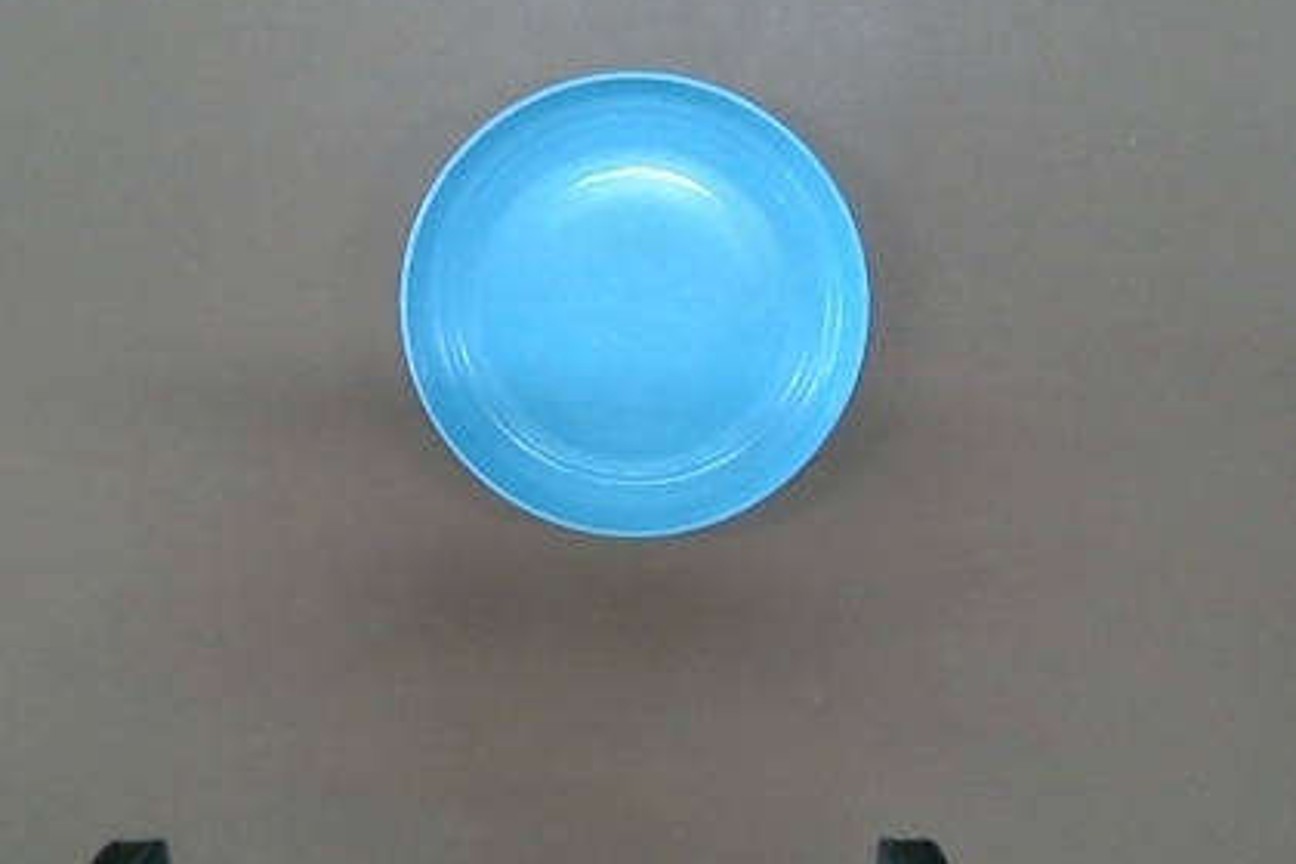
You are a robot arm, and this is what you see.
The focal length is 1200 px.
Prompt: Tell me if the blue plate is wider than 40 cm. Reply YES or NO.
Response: NO

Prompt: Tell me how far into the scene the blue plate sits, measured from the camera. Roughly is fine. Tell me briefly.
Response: Close to 52 cm.

